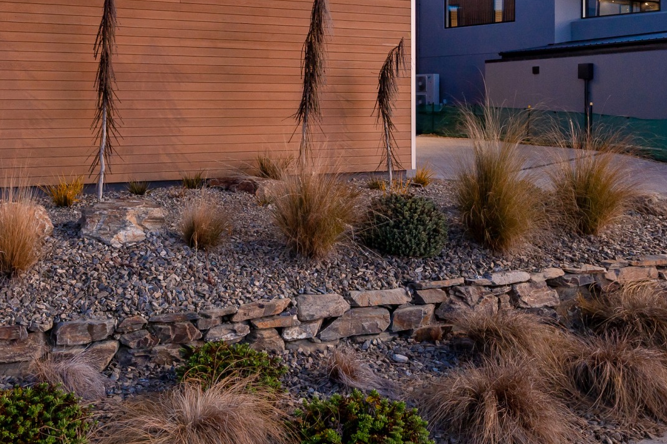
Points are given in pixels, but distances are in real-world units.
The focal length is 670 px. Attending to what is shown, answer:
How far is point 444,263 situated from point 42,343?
317 cm

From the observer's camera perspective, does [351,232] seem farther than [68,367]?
Yes

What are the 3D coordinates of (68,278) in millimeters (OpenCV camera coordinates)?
(-1808, 382, 4421)

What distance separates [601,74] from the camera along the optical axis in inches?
654

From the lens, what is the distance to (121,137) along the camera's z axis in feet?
24.4

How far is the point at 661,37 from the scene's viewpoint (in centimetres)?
1578

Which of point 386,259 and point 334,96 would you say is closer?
point 386,259

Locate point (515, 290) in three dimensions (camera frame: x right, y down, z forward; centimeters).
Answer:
(136, 47, 569)

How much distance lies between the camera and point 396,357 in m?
4.92

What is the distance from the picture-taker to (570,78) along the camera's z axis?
17.1 m

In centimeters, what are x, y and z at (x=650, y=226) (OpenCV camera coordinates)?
(301, -4, 725)

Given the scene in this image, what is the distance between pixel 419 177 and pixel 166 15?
12.2ft

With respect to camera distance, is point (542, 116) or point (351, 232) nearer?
point (351, 232)

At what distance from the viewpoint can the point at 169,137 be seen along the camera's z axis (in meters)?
7.78

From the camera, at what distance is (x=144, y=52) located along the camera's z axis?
293 inches

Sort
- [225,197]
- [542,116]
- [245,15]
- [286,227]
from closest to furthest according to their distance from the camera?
1. [286,227]
2. [225,197]
3. [245,15]
4. [542,116]

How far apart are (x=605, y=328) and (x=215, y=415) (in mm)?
3256

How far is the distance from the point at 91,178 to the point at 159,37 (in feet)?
6.09

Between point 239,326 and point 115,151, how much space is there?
12.3 ft

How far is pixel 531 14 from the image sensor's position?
62.1 ft

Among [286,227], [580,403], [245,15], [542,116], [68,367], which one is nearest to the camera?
[68,367]

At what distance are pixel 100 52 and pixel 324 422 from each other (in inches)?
203

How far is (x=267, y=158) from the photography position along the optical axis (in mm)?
7832
